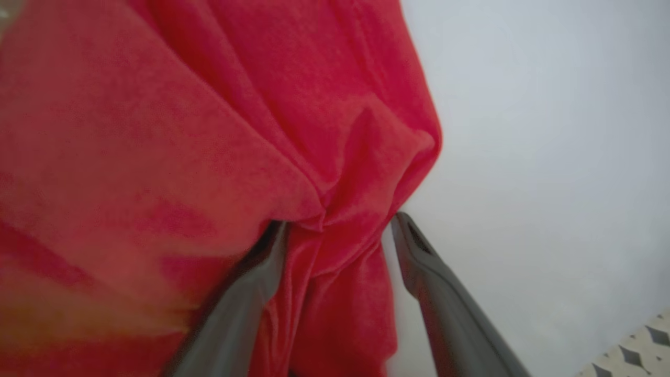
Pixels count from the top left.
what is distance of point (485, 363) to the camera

Depth: 5.3cm.

